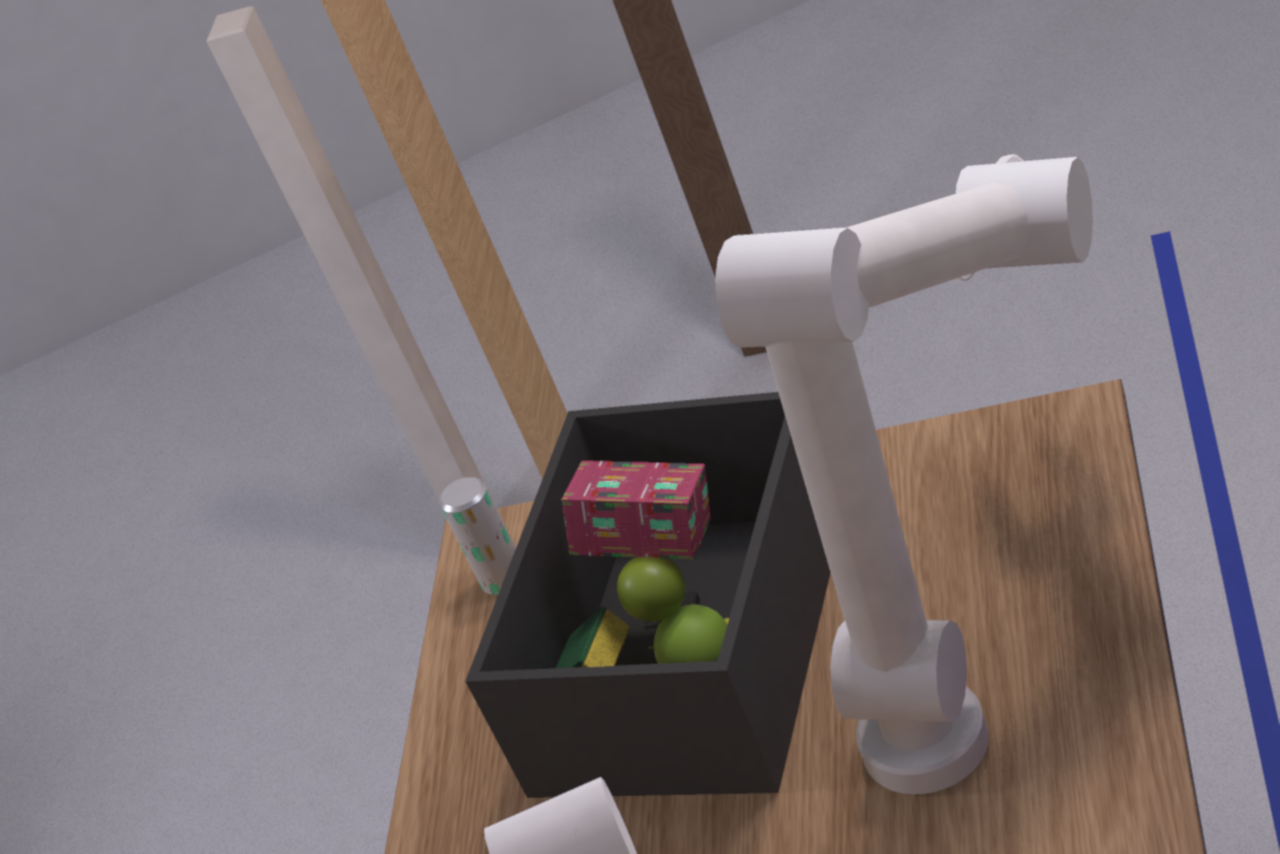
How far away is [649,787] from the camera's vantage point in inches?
82.62

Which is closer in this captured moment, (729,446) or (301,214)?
(729,446)

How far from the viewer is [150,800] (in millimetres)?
3660

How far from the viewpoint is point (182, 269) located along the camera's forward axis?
487.9 centimetres

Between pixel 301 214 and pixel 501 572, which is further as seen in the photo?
pixel 301 214

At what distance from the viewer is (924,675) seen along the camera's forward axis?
192.4 cm

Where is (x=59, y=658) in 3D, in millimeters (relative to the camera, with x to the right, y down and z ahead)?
(-1061, 423, 4032)

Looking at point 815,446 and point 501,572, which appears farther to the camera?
point 501,572

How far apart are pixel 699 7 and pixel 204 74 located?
1104 mm

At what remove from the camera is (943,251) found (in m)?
1.822

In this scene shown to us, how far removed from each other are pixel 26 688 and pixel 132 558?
1.096 feet

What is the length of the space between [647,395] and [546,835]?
268.5 cm

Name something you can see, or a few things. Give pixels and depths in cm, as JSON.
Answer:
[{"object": "box", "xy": [636, 509], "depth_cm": 212.8}]

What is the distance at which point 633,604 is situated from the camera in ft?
7.021

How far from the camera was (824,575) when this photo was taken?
7.353 ft

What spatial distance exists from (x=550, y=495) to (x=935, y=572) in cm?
39.6

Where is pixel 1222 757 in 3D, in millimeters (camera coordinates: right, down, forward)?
(800, 454, 3030)

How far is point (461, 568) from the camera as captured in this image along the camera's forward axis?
8.056 ft
